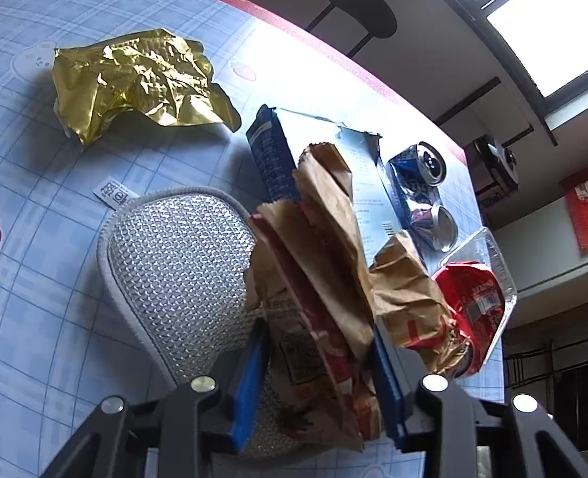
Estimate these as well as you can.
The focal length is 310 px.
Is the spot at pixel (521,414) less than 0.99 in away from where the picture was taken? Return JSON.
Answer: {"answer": false}
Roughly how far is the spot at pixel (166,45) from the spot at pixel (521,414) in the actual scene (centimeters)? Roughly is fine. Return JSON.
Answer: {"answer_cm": 29}
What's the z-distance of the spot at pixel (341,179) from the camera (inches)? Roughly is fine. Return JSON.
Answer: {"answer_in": 5}
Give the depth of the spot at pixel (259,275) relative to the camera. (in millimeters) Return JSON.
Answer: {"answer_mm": 114}
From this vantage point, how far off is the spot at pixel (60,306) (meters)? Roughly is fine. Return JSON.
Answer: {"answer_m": 0.12}
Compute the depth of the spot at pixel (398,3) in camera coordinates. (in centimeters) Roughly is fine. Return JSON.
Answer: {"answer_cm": 80}
